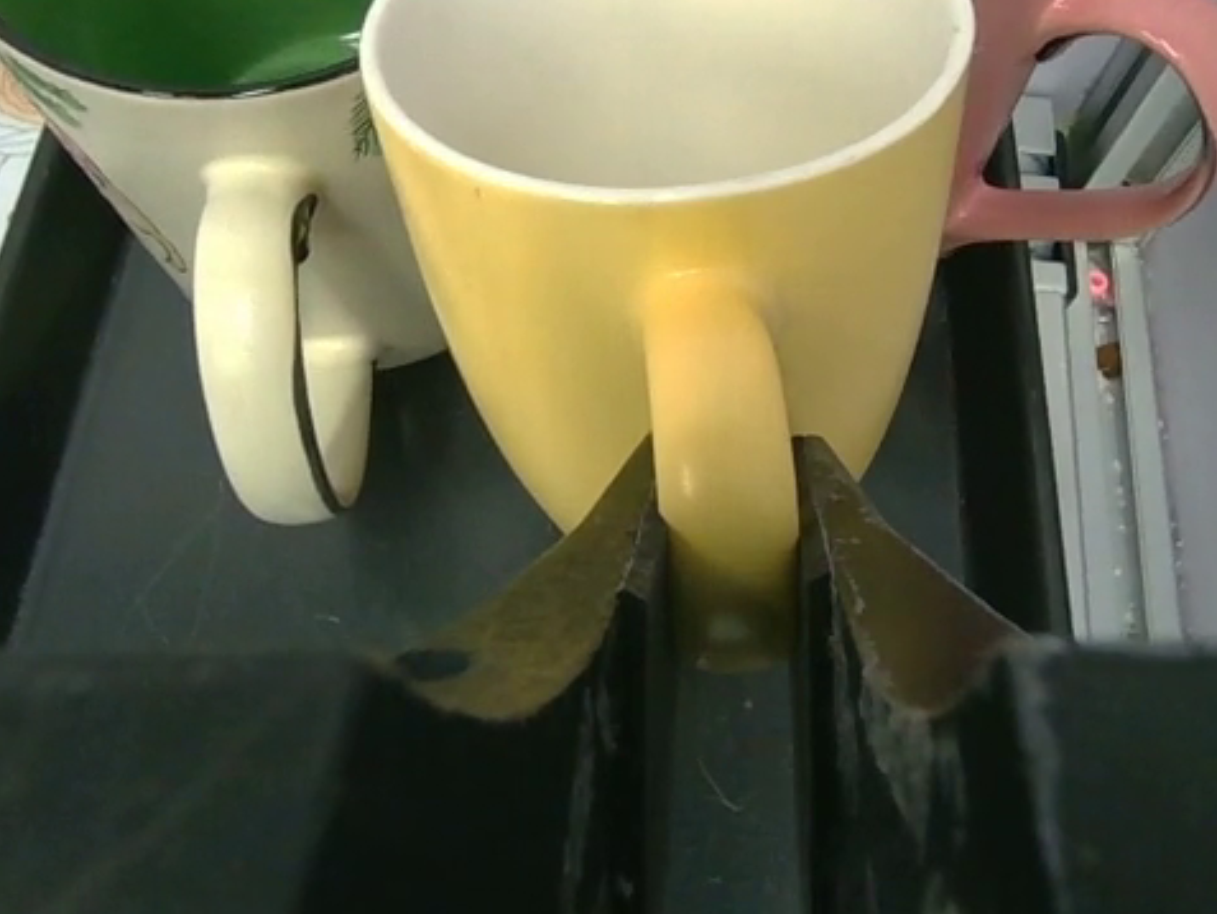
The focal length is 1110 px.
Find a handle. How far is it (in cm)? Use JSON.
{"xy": [284, 384], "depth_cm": 17.9}
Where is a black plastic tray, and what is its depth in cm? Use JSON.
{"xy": [82, 545], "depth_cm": 24.4}
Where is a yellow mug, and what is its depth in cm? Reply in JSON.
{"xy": [667, 47], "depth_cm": 18.4}
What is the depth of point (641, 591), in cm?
9.1
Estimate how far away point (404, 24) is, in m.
0.154
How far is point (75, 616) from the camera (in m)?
0.238
